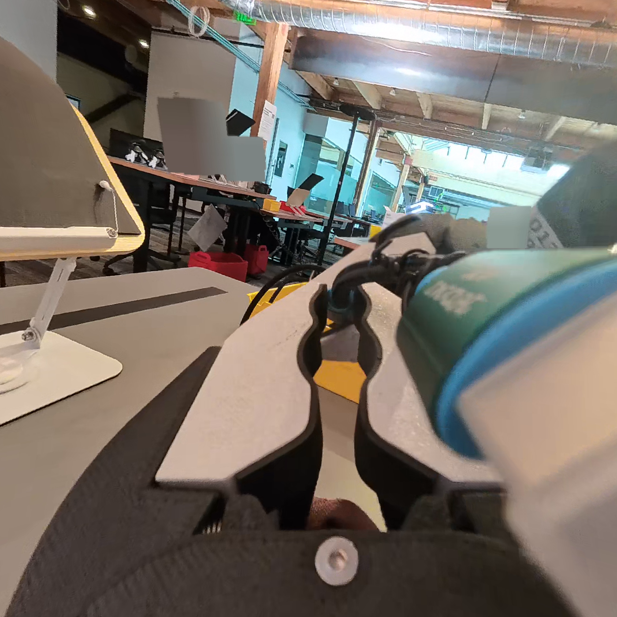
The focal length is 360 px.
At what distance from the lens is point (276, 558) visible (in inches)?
1.93

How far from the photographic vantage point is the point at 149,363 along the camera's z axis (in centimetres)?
52.0

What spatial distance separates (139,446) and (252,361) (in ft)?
0.098

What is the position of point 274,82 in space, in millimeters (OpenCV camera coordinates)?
(-403, -2787, 4505)

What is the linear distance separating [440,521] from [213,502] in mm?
38

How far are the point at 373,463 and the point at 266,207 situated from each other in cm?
356.5

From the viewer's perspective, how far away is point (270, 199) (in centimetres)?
351.8

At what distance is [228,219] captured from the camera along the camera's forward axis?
3582 mm

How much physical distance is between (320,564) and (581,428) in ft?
0.127

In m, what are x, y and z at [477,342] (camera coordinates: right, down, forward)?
(0.023, 0.005, 0.047)

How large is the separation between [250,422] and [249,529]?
0.071ft

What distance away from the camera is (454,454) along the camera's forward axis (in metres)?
0.064

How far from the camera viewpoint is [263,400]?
0.260 ft

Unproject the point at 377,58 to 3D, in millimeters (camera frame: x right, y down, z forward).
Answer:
(819, -2893, 4116)

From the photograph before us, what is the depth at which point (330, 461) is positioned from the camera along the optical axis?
15.87 inches

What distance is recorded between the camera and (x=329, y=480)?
374mm

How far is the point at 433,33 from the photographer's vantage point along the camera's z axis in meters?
3.340
